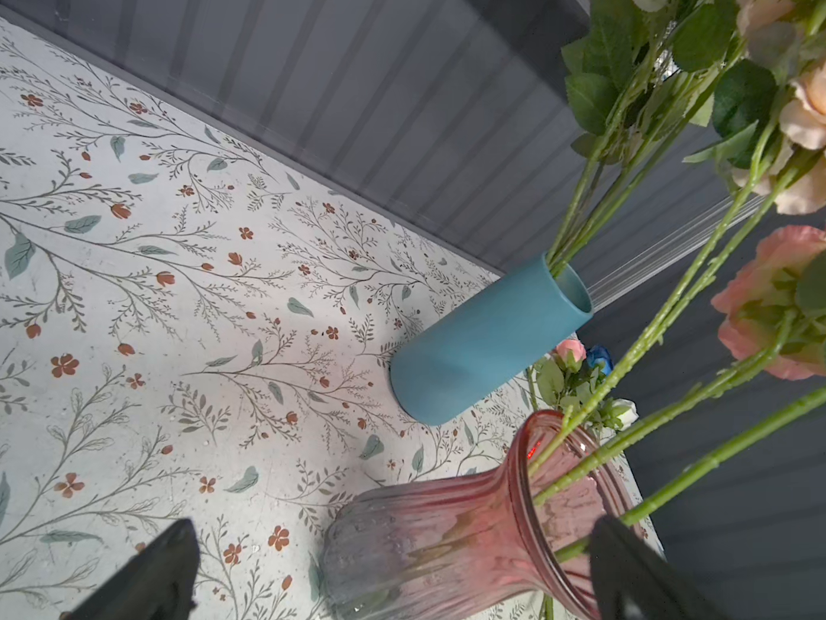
Q: Jaw opening for the blue vase seen at x=489, y=337 (centimetres)? Round it. Leave out the unit.
A: 8
Q: how long is the blue vase seen at x=489, y=337
Report lengths in centimetres. Round it. Leave out the unit.
A: 22
Q: Depth to the blue vase seen at x=489, y=337, please. Report lengths in centimetres. Round it. Leave out the unit.
A: 37
Q: In this picture, how far from the camera is the pink vase seen at x=439, y=564 (centimetres)? Round it. Leave out the unit.
A: 24
